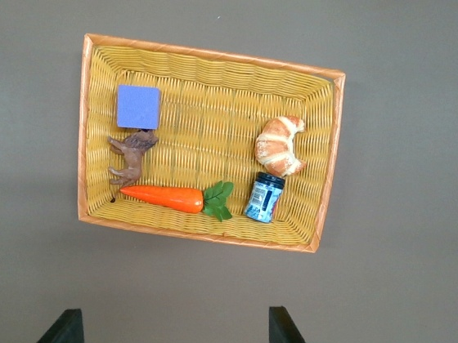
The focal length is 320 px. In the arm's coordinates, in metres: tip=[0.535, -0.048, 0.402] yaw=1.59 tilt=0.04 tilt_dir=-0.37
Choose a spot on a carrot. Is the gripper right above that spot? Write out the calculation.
Carrot: pixel (191, 200)
Spot straight below the gripper: (192, 199)
Gap right in the picture ≈ -0.002 m
Gap up in the picture ≈ -0.002 m
Picture right, in the arm's axes = (cos(yaw), sin(yaw)) = (cos(1.59), sin(1.59)) = (-0.019, 1.000)
Picture up, in the arm's axes = (-sin(yaw), cos(yaw)) = (-1.000, -0.019)
Move = gap right × picture right + gap up × picture up = -0.002 × (-0.019, 1.000) + (-0.002) × (-1.000, -0.019) = (0.002, -0.002) m
Target = tip + move = (0.535, -0.048) + (0.002, -0.002) = (0.537, -0.050) m
Distance to move = √(0.002² + (-0.002)²) = 0.003 m
Lined up (within 0.02 m)? 0.003 < 0.02, so yes
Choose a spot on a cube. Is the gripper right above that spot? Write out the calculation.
Cube: pixel (139, 102)
Spot straight below the gripper: (192, 199)
Gap right in the picture ≈ -0.075 m
Gap up in the picture ≈ 0.152 m
Picture right, in the arm's axes = (cos(yaw), sin(yaw)) = (cos(1.59), sin(1.59)) = (-0.019, 1.000)
Picture up, in the arm's axes = (-sin(yaw), cos(yaw)) = (-1.000, -0.019)
Move = gap right × picture right + gap up × picture up = -0.075 × (-0.019, 1.000) + 0.152 × (-1.000, -0.019) = (-0.151, -0.078) m
Target = tip + move = (0.535, -0.048) + (-0.151, -0.078) = (0.384, -0.126) m
Distance to move = √((-0.151)² + (-0.078)²) = 0.170 m
Lined up (within 0.02 m)? 0.170 ≥ 0.02, so no
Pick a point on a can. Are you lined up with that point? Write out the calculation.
Can: pixel (267, 188)
Spot straight below the gripper: (192, 199)
Gap right in the picture ≈ 0.121 m
Gap up in the picture ≈ 0.018 m
Picture right, in the arm's axes = (cos(yaw), sin(yaw)) = (cos(1.59), sin(1.59)) = (-0.019, 1.000)
Picture up, in the arm's axes = (-sin(yaw), cos(yaw)) = (-1.000, -0.019)
Move = gap right × picture right + gap up × picture up = 0.121 × (-0.019, 1.000) + 0.018 × (-1.000, -0.019) = (-0.020, 0.121) m
Target = tip + move = (0.535, -0.048) + (-0.020, 0.121) = (0.515, 0.073) m
Distance to move = √((-0.020)² + 0.121²) = 0.123 m
Lined up (within 0.02 m)? 0.123 ≥ 0.02, so no
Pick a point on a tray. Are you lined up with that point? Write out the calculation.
Tray: pixel (221, 97)
Spot straight below the gripper: (192, 199)
Gap right in the picture ≈ 0.050 m
Gap up in the picture ≈ 0.167 m
Picture right, in the arm's axes = (cos(yaw), sin(yaw)) = (cos(1.59), sin(1.59)) = (-0.019, 1.000)
Picture up, in the arm's axes = (-sin(yaw), cos(yaw)) = (-1.000, -0.019)
Move = gap right × picture right + gap up × picture up = 0.050 × (-0.019, 1.000) + 0.167 × (-1.000, -0.019) = (-0.168, 0.047) m
Target = tip + move = (0.535, -0.048) + (-0.168, 0.047) = (0.367, -0.001) m
Distance to move = √((-0.168)² + 0.047²) = 0.174 m
Lined up (within 0.02 m)? 0.174 ≥ 0.02, so no
